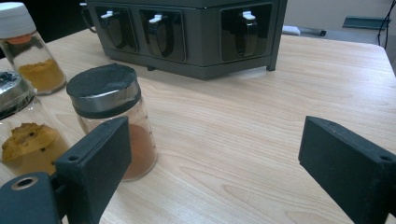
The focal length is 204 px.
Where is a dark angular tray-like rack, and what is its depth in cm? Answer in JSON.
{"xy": [187, 32], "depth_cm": 31.8}
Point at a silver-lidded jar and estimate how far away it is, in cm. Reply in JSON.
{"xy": [20, 135], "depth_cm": 18.1}
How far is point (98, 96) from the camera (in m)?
0.152
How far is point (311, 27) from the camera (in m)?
1.450
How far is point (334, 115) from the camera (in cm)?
27.8
